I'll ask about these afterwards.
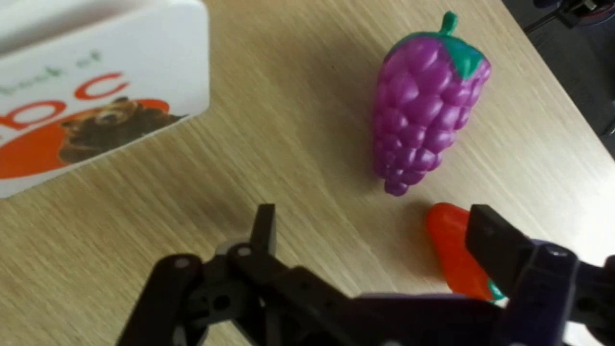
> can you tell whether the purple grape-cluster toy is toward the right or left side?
right
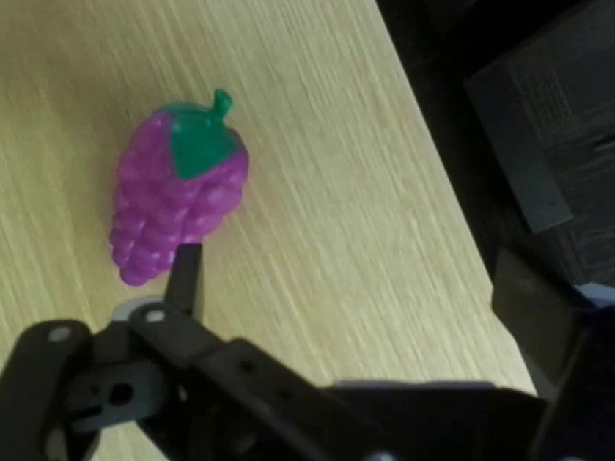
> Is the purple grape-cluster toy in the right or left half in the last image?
left
